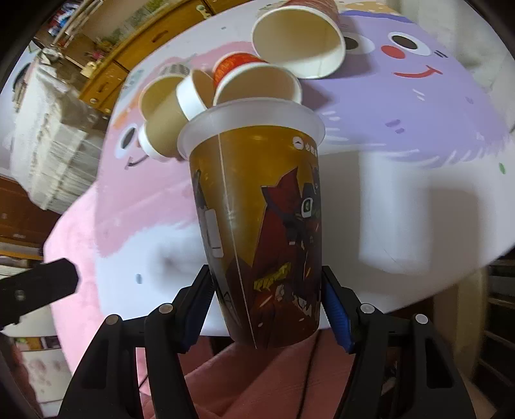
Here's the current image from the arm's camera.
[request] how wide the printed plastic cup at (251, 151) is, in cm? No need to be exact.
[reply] 6 cm
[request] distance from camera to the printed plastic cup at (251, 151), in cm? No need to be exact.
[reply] 7 cm
